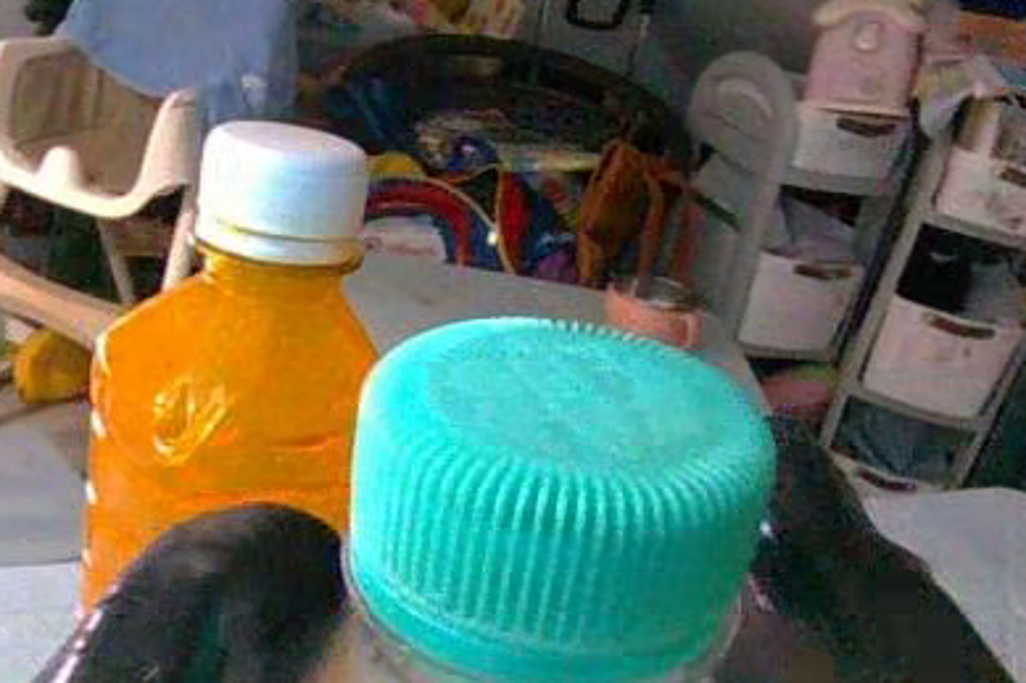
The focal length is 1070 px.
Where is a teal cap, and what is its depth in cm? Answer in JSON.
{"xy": [560, 481], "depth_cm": 6.8}
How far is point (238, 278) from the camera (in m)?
0.18
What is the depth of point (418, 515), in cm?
7.4
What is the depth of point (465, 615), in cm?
7.4
